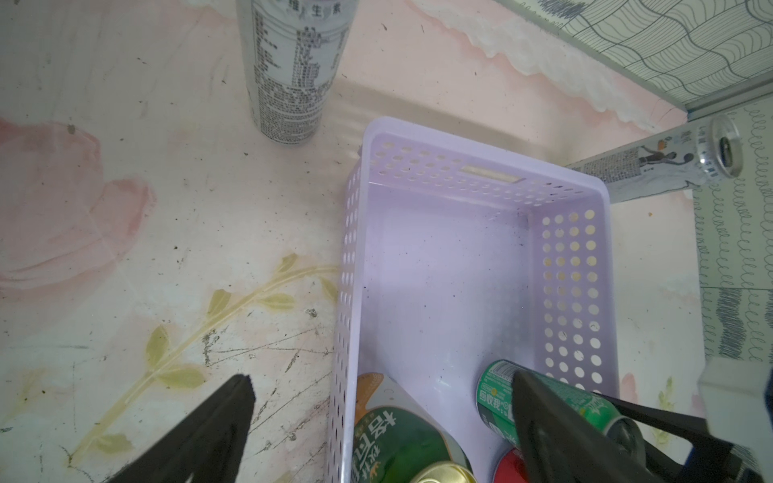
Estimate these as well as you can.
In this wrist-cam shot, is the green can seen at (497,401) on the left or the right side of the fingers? Right.
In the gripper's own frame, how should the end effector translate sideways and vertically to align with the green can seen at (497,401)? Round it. 11 centimetres right, 15 centimetres down.
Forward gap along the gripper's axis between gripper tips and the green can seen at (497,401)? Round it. 10 centimetres.
